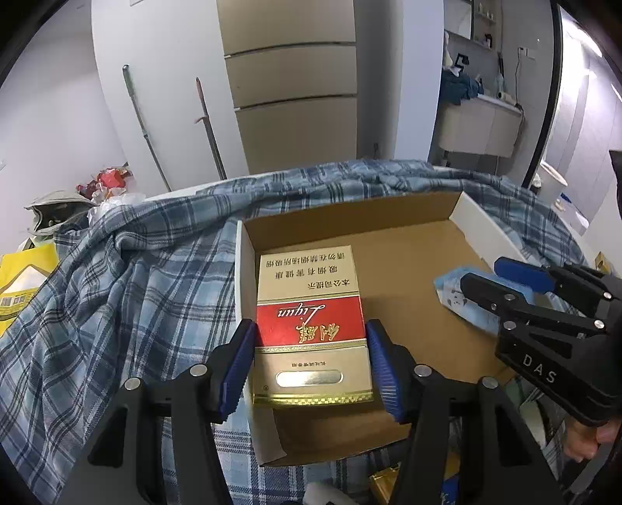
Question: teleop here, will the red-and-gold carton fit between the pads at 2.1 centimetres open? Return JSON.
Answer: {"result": false}

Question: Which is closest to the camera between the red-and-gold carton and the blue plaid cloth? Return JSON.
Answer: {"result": "red-and-gold carton"}

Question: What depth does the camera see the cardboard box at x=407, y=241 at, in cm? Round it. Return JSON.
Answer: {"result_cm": 23}

